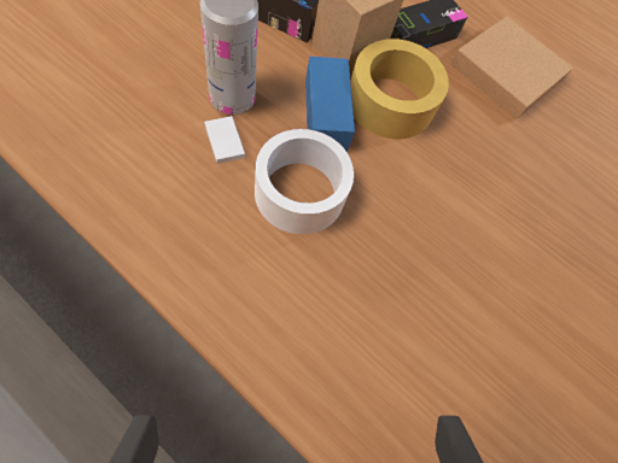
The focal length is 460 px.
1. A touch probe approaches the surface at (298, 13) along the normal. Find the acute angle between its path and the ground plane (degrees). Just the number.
0
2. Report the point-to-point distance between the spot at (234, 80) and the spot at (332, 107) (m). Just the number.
0.108
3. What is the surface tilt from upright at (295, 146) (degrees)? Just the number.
0
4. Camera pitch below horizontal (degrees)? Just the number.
64
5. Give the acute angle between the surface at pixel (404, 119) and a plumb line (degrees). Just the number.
0
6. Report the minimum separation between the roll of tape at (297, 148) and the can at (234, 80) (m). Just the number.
0.070
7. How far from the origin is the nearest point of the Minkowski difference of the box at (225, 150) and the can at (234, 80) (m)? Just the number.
0.006
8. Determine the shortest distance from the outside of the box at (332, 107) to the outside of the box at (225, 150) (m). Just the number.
0.072
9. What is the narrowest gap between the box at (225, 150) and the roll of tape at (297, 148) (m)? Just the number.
0.024
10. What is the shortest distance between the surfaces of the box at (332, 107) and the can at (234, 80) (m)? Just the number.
0.060
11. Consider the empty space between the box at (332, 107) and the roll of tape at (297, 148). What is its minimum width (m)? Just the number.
0.008
